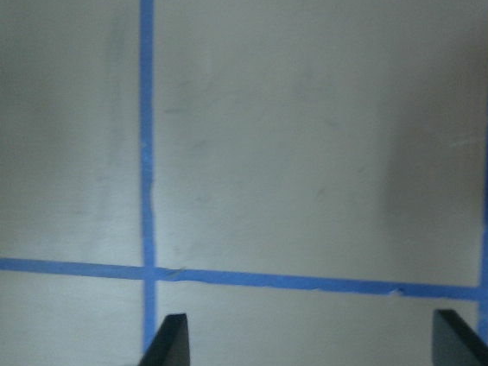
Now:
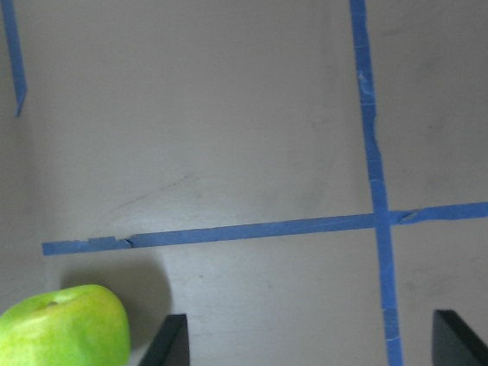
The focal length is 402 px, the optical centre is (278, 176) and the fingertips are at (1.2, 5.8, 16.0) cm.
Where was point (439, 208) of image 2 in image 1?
[199, 271]
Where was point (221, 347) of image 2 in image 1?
out of view
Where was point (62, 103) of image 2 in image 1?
out of view
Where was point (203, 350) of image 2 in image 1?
out of view
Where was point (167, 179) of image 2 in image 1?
out of view
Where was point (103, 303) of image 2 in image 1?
out of view
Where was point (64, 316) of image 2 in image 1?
out of view
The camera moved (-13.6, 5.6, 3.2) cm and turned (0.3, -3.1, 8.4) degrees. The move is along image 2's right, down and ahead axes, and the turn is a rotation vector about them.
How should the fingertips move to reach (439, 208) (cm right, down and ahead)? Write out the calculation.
Same point in image 1: (199, 271)
Lens distortion: small
Without the rotation = (199, 271) rotated by (-0.3, 3.1, -8.4) degrees = (236, 281)
Shift in x = 236 - 439 = -203 px
Pixels from centre = 236 - 278 = -42 px
Depth = (focal length · move right - pixels from centre · move ahead) / shift = (402 · (-13.6) - (-42) · 3.2) / (-203) = (-5467.2 - (-134.4)) / (-203) = -5332.8 / (-203) = 26.3 cm
Right of the camera = (x - centre x) · depth / focal length = (439 - 278) · 26.3 / 402 = 10.5 cm
Down from the camera = (y - centre y) · depth / focal length = (208 - 176) · 26.3 / 402 = 2.1 cm
Offset = (right, down, depth) - fingertips = (10.5, 2.1, 26.3) - (1.2, 5.8, 16.0) = (9.3, -3.7, 10.3) cm
Between the fingers? no
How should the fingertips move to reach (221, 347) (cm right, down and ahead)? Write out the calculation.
Same point in image 1: out of view, so can't triangulate
Estimated depth ≈ 29.3 cm
Right of the camera = (x - centre x) · depth / focal length = (221 - 278) · 29.3 / 402 = -4.2 cm
Down from the camera = (y - centre y) · depth / focal length = (347 - 176) · 29.3 / 402 = 12.5 cm
Offset = (right, down, depth) - fingertips = (-4.2, 12.5, 29.3) - (1.2, 5.8, 16.0) = (-5.4, 6.7, 13.3) cm
Between the fingers? no
